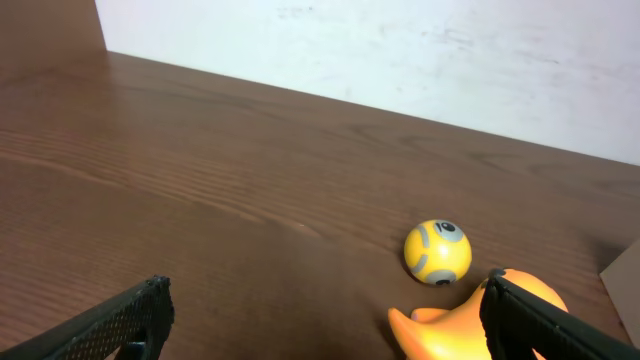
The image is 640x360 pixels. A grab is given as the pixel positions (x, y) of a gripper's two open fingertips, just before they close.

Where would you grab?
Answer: [[390, 246], [482, 268]]

